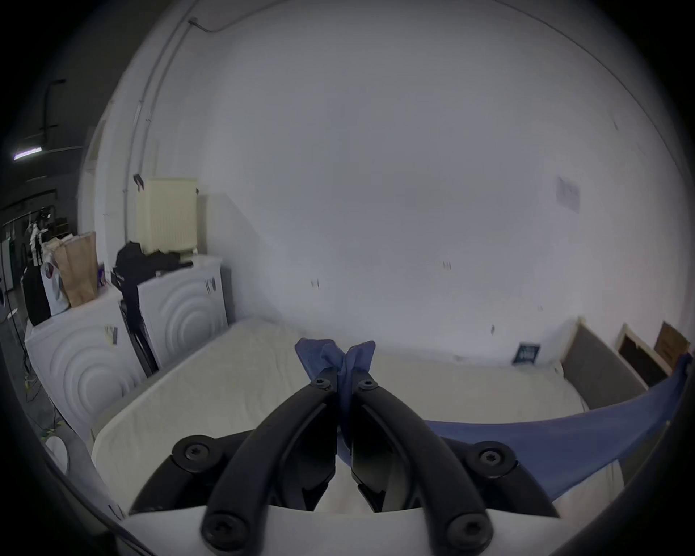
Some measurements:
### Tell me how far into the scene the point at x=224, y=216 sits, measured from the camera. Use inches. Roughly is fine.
45 in

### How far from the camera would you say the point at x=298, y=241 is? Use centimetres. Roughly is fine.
105 cm

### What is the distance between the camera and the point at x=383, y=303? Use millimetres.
1013 mm

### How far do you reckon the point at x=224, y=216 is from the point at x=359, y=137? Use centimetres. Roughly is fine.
96 cm

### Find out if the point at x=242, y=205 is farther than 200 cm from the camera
no

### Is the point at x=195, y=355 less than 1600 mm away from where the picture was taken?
yes

